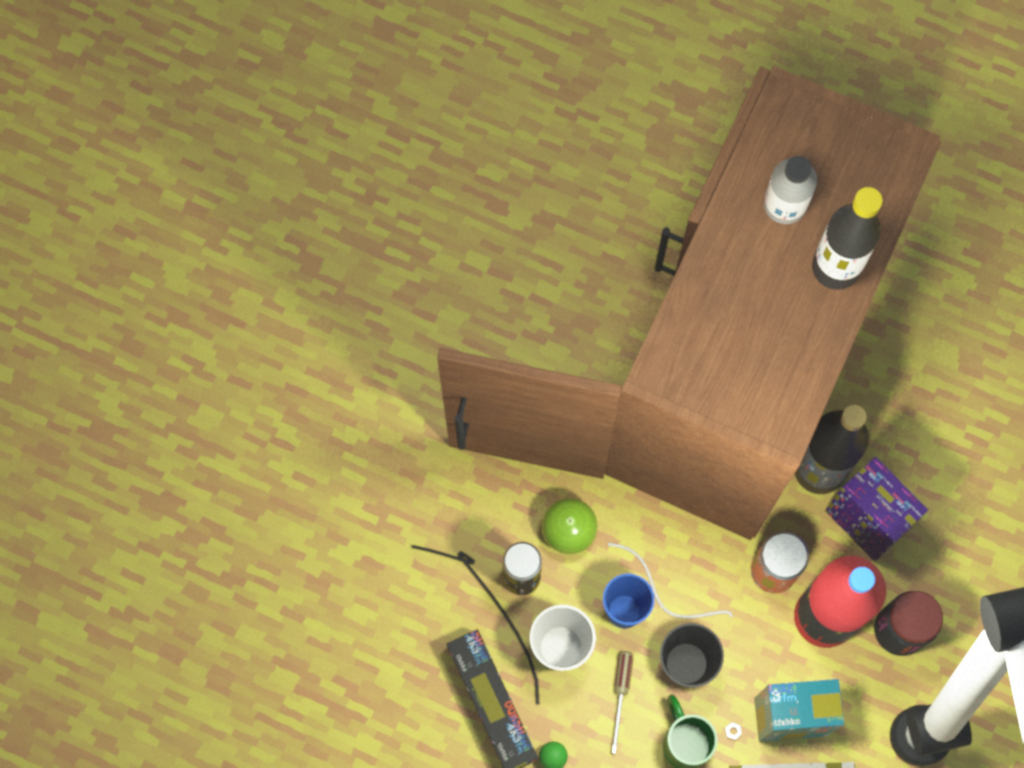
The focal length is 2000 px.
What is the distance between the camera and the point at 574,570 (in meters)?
2.81

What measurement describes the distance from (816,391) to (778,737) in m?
0.56

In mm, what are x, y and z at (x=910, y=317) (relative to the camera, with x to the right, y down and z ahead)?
(579, -97, 2910)

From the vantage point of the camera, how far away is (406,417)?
2.87 m

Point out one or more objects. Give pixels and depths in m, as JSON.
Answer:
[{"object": "mug", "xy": [688, 738], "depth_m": 2.748}, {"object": "bottle", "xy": [833, 450], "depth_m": 2.642}]

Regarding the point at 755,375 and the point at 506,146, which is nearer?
the point at 755,375

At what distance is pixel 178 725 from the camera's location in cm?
275.8

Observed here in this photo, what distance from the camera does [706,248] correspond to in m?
2.45

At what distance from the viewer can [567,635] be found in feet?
9.14

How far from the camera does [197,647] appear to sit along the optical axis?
9.141 ft

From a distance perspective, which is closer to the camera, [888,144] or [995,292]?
[888,144]

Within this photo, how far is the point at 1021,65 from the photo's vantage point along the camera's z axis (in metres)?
3.01

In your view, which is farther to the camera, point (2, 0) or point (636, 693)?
point (2, 0)

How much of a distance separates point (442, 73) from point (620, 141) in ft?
0.94

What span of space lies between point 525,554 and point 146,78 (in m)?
0.95

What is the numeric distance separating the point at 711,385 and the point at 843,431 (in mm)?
273

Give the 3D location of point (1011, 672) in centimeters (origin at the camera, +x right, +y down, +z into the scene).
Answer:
(53.2, 30.7, 213.0)

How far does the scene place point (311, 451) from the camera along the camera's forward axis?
2.86m
